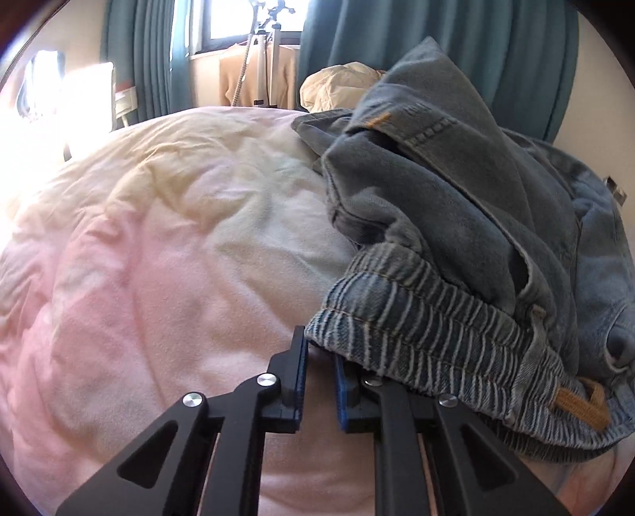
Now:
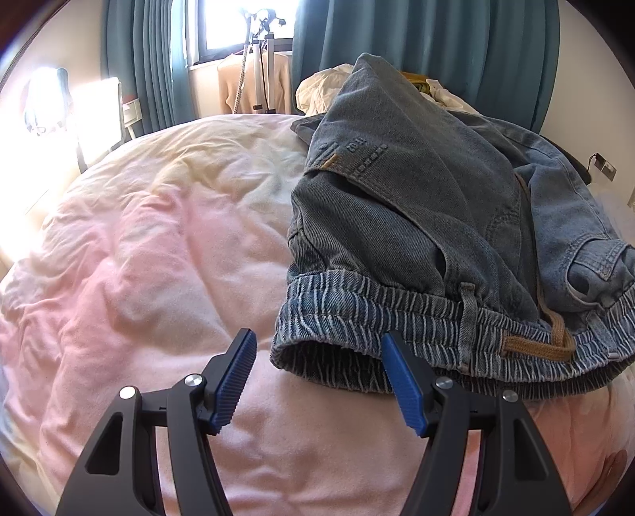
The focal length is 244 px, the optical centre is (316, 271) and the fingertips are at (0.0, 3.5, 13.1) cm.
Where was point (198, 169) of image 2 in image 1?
[161, 180]
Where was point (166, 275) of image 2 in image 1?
[98, 364]
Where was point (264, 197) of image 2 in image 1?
[244, 234]
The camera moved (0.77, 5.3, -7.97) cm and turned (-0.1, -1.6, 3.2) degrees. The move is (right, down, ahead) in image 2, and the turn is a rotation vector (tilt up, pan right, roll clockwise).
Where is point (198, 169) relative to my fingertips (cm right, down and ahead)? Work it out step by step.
Match in image 1: (161, 180)
Lens distortion: too large to triangulate
Depth by eye ~ 26.7 cm
Right of the camera ~ -15.2 cm
Down from the camera ~ -13.0 cm
Offset = (right, down, depth) - fingertips = (-15.2, -13.0, 26.7) - (0.0, 3.5, 13.1) = (-15.2, -16.5, 13.6) cm
Would the fingertips close on that exact spot? no
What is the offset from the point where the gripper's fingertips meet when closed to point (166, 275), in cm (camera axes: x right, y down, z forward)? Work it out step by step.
Match in image 1: (98, 364)
Lens distortion: too large to triangulate
Depth by eye ~ 16.5 cm
Right of the camera ~ -11.7 cm
Down from the camera ~ 0.3 cm
Offset = (right, down, depth) - fingertips = (-11.7, 0.3, 16.5) - (0.0, 3.5, 13.1) = (-11.7, -3.2, 3.4) cm
Would the fingertips close on that exact spot? no
